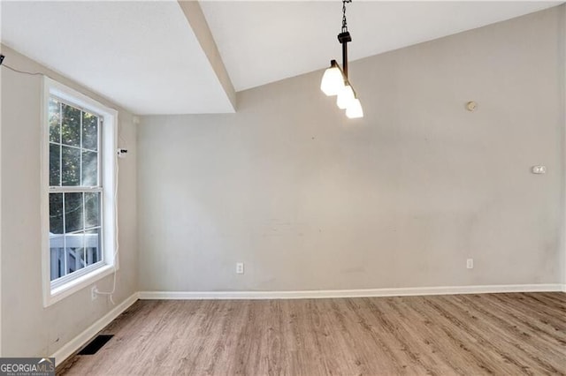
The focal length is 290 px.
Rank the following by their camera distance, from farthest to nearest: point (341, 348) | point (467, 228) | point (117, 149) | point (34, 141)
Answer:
point (467, 228), point (117, 149), point (341, 348), point (34, 141)

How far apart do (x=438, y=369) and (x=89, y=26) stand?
10.6 feet

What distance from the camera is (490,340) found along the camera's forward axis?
99.3 inches

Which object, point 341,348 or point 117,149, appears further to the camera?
point 117,149

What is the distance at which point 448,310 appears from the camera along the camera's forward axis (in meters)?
3.15

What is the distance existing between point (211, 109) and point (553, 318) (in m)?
4.30

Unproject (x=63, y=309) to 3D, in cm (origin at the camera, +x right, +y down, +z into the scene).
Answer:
(-177, 98, 229)

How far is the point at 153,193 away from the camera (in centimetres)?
356

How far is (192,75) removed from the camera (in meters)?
2.32

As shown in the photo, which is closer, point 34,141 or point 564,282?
point 34,141

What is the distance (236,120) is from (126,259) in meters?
2.10

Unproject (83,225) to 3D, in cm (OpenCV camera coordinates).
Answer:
(-191, 36, 272)

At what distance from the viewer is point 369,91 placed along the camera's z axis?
11.8 ft

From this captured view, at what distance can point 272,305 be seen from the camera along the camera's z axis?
3.32 meters

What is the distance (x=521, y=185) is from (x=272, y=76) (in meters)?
3.48

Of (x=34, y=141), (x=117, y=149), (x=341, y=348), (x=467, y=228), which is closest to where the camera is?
(x=34, y=141)

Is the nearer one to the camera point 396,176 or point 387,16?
point 387,16

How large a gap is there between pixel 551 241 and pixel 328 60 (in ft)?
12.2

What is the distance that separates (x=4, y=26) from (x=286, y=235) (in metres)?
2.95

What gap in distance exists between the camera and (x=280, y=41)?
8.71ft

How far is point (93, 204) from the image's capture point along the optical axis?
2.90m

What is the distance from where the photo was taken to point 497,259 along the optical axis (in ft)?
12.1

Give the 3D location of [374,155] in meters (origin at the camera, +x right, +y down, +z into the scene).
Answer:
(1.16, -0.41, 3.61)
